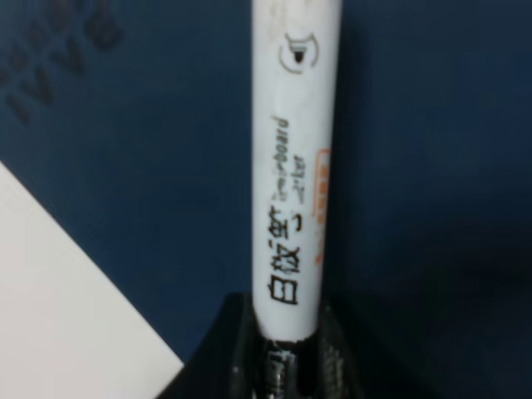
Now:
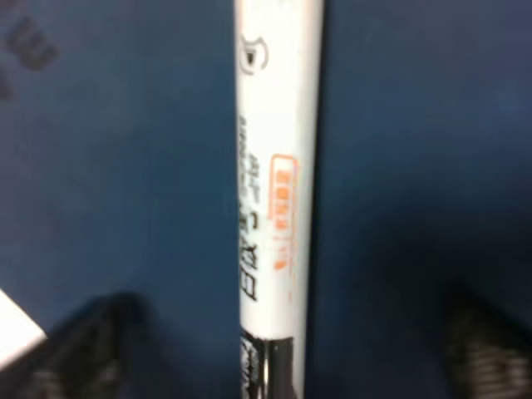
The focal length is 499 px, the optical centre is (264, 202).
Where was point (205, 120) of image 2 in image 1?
[247, 95]
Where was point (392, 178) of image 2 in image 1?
[393, 137]
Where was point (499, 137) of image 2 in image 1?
[474, 102]
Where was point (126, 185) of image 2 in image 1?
[185, 149]
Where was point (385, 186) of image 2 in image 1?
[387, 144]
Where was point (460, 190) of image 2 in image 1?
[446, 145]
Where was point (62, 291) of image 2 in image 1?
[131, 238]
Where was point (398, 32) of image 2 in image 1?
[394, 23]
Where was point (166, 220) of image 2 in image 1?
[215, 177]
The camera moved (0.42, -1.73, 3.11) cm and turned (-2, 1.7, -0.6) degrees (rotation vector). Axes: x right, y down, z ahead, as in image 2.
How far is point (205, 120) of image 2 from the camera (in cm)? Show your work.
Same point in image 1: (247, 95)
Lens distortion: small
With the camera's turn undone = (247, 95) rotated by (2, -1.7, 0.6) degrees = (233, 76)
Disparity in y = 76 - 120 = -44 px
Pixels from centre = 76 - 202 = -126 px
Depth = (focal length · move down - pixels from centre · move ahead) / disparity = (499 · (-1.73) - (-126) · 3.11) / (-44) = (-863.27 - (-391.86)) / (-44) = -471.41 / (-44) = 10.7 cm
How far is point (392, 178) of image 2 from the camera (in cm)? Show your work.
Same point in image 1: (393, 137)
Lens distortion: small
With the camera's turn undone = (393, 137) rotated by (2, -1.7, 0.6) degrees = (379, 121)
Disparity in y = 121 - 178 = -57 px
Pixels from centre = 121 - 202 = -81 px
Depth = (focal length · move down - pixels from centre · move ahead) / disparity = (499 · (-1.73) - (-81) · 3.11) / (-57) = (-863.27 - (-251.91)) / (-57) = -611.36 / (-57) = 10.7 cm
